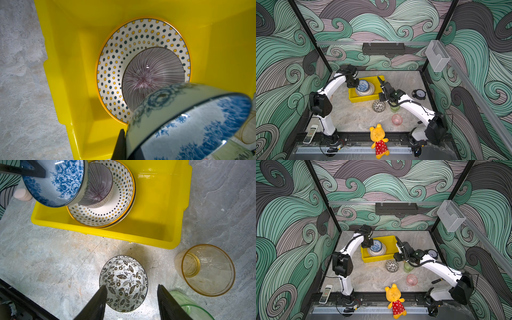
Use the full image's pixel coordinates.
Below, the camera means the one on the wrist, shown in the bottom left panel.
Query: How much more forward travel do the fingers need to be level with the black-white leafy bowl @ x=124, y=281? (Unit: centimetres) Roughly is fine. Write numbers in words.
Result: twelve centimetres
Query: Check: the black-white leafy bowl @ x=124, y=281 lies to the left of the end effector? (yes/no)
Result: yes
